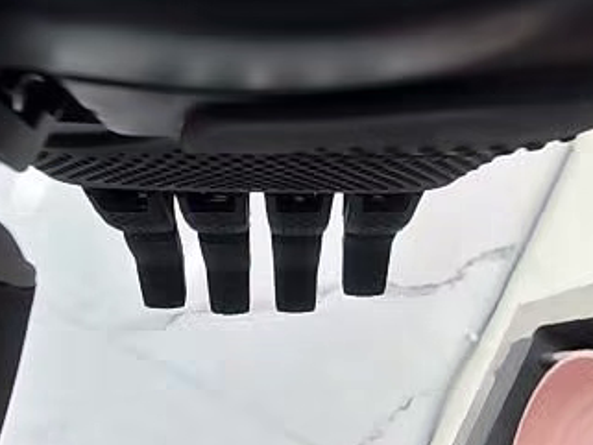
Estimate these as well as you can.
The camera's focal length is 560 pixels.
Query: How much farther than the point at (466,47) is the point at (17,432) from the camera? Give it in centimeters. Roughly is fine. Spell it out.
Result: forty-nine centimetres
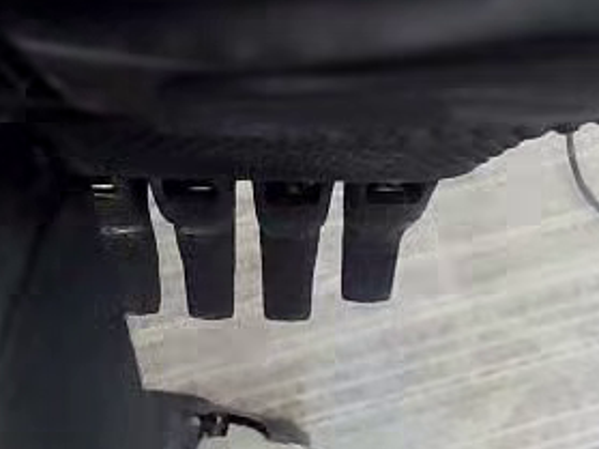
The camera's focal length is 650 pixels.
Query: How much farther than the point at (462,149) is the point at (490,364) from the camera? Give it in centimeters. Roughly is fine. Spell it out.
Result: fifty centimetres
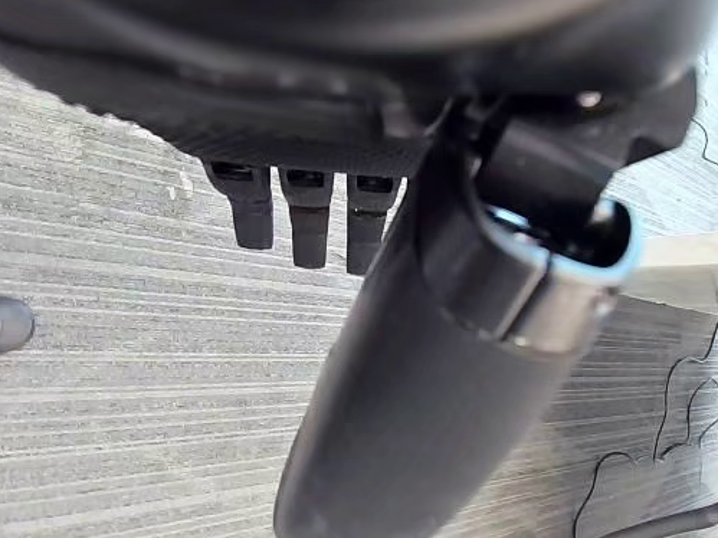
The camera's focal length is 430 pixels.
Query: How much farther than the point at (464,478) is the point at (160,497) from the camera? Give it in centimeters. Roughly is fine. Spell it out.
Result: fifty-three centimetres
